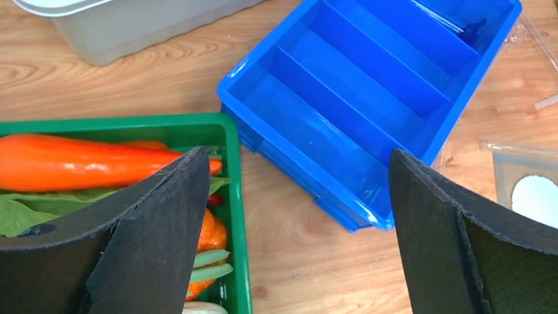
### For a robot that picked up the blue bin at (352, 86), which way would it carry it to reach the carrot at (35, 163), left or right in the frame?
Left

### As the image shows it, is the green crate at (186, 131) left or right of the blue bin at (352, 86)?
Left

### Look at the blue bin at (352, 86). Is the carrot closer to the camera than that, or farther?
Closer

